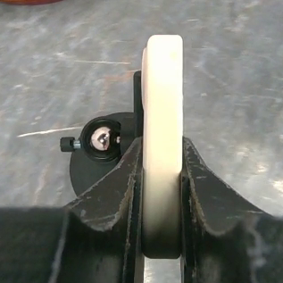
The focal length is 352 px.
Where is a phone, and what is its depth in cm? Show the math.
Location: (164, 107)
Edge pixels: (161, 35), (161, 258)
Apparent size = 258 - 35 = 223 px
Real size ≈ 7.4 cm
Distance = focal length * real size / apparent size = 352 * 7.4 / 223 = 11.7 cm
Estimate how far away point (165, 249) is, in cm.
10.4
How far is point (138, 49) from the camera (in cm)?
40.5
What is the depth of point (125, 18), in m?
0.415
